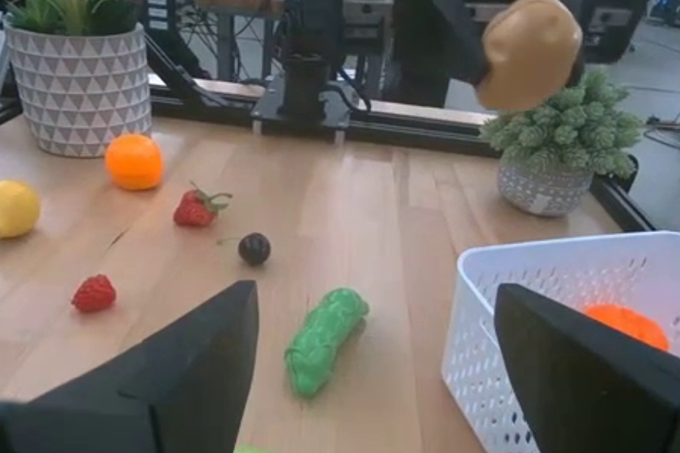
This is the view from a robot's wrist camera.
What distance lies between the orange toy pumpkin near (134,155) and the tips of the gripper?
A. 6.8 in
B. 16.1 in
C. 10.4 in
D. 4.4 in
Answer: B
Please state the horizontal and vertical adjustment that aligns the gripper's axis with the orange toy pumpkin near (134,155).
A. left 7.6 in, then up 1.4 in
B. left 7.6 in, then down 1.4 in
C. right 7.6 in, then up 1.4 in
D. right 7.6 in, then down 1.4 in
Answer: B
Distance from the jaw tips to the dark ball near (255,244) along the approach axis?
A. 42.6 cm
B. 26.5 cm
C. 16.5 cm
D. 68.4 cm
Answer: B
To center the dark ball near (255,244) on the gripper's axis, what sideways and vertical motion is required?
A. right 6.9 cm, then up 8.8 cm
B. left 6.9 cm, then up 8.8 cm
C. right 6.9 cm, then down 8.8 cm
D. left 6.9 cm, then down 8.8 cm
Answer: D
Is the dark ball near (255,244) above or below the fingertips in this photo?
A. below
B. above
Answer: B
